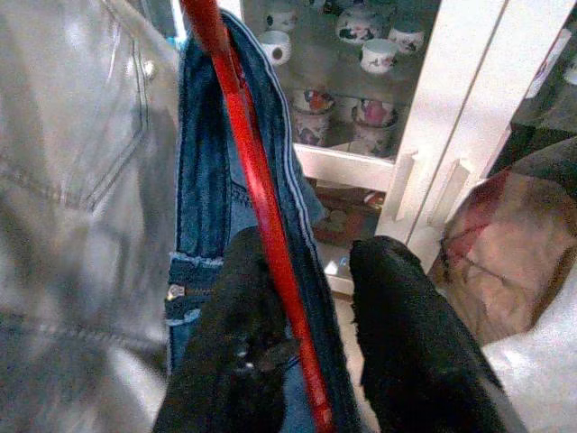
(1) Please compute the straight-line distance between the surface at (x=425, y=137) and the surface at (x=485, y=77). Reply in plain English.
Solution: The distance is about 10.1 centimeters.
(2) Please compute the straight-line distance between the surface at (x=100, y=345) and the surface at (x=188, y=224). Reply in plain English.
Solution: The distance is about 11.5 centimeters.
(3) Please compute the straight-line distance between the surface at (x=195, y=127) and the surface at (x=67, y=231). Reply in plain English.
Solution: The distance is about 11.0 centimeters.
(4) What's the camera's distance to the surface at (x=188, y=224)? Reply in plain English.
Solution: About 14.5 centimeters from the camera.
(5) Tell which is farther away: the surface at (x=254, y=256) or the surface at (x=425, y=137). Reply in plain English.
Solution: The surface at (x=425, y=137) is further away.
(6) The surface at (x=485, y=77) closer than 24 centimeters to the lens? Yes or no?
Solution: No
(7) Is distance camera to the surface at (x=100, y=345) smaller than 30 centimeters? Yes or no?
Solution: Yes
